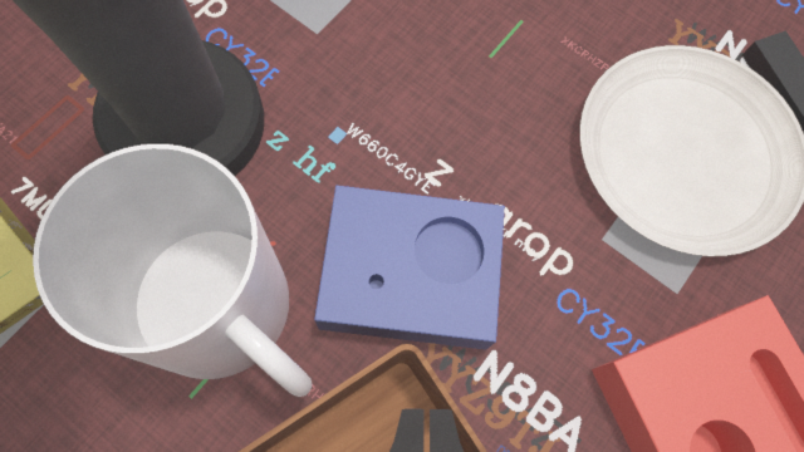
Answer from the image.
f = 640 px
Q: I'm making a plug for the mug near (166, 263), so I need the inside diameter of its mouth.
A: 76 mm
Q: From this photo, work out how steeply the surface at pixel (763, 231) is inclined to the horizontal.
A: 45°
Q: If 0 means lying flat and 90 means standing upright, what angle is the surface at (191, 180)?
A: 90°
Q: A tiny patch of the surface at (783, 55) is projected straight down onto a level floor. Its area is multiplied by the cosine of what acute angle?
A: 0°
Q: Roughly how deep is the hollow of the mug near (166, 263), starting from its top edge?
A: 100 mm
